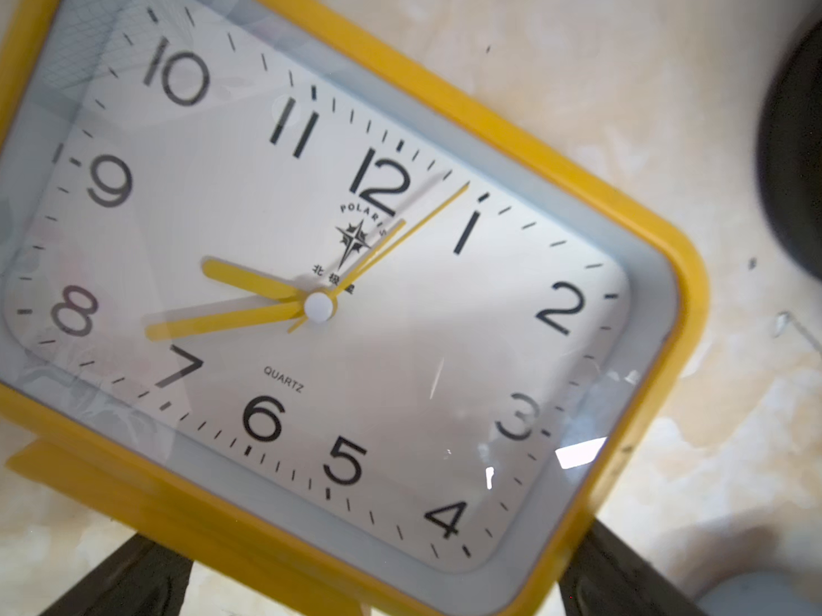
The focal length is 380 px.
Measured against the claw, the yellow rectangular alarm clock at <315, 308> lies left.
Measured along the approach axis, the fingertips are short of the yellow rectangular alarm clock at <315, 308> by 1.7 centimetres.
